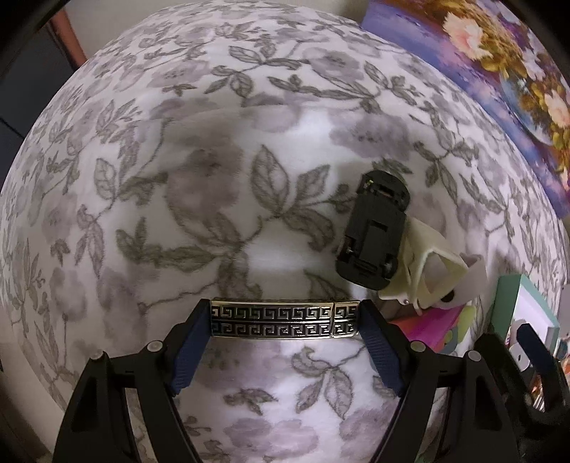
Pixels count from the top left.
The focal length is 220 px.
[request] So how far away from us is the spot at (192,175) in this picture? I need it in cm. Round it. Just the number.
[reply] 14
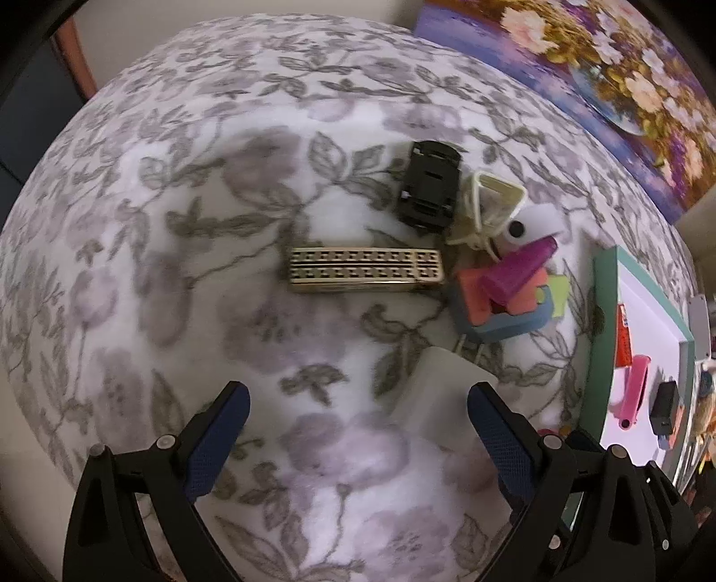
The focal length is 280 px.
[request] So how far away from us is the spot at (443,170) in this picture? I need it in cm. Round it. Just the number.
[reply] 15
